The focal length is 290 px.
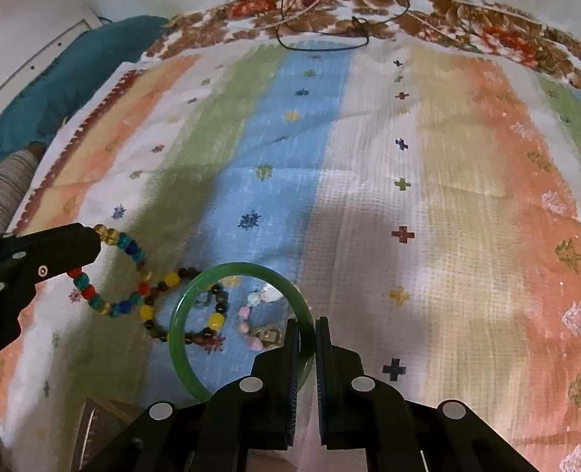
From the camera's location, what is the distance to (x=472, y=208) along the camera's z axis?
9.28 inches

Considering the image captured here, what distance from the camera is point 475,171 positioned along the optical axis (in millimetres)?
259

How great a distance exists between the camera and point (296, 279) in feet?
0.762

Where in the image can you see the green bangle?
[180,329]

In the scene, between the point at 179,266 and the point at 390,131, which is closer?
the point at 179,266

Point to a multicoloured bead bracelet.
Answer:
[124,277]

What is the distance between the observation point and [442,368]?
17.1cm

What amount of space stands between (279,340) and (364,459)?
10.9 centimetres

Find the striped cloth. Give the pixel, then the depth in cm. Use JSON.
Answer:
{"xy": [453, 187], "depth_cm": 25.2}

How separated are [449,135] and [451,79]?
169 millimetres

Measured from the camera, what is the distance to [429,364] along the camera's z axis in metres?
0.174

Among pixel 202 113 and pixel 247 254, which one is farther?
pixel 202 113

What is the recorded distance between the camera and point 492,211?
231 mm

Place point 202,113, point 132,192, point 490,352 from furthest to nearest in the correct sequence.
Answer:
point 202,113 > point 132,192 > point 490,352

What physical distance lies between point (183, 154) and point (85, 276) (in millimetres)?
267

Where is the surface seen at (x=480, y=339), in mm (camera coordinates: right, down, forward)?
(144, 76, 176)

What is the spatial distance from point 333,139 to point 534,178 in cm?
24.6

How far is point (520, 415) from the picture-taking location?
134mm

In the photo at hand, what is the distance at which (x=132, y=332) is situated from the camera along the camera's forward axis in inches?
8.95

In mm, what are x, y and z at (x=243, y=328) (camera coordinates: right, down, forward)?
(-37, 71, 214)
